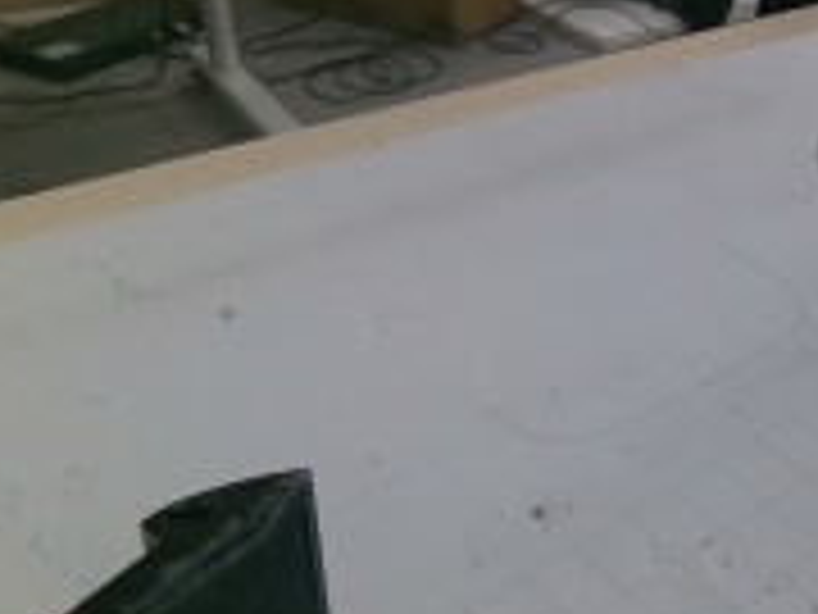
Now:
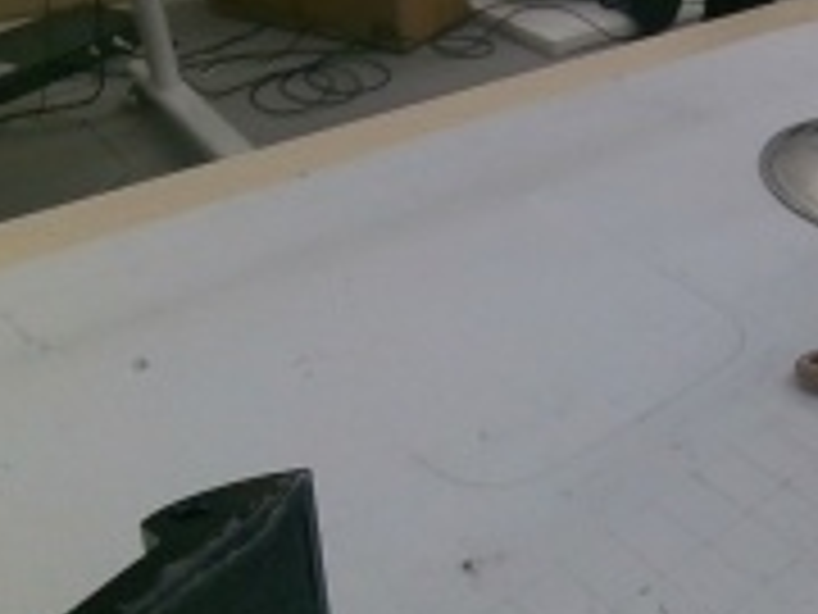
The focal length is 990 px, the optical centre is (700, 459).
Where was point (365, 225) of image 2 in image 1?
[439, 194]
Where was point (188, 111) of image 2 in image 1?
[246, 95]
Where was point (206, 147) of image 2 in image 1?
[264, 129]
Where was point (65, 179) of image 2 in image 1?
[126, 158]
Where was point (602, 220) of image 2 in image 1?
[666, 198]
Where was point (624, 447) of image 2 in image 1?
[688, 411]
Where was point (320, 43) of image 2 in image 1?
[375, 34]
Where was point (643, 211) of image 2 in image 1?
[706, 192]
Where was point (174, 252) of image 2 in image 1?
[258, 212]
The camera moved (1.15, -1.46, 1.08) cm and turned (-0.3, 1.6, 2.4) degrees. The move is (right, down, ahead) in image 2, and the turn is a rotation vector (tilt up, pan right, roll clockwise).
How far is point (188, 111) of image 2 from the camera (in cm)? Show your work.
Match in image 1: (246, 95)
Lens distortion: small
Without the rotation = (246, 95) rotated by (0.3, -1.6, -2.4) degrees = (196, 104)
Parallax in x = 196 - 188 = 8 px, too small to triangulate
Depth by eye ≈ 174.4 cm
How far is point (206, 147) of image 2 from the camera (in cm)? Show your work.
Match in image 1: (264, 129)
Lens distortion: small
Without the rotation = (264, 129) rotated by (0.3, -1.6, -2.4) degrees = (216, 138)
Parallax in x = 216 - 206 = 10 px
Pixels from centre = 216 - 700 = -484 px
Depth = (focal length · move right - pixels from centre · move ahead) / parallax = (990 · 1.15 - (-484) · 1.08) / 10 = (1138.5 - (-522.72)) / 10 = 1661.22 / 10 = 166.1 cm
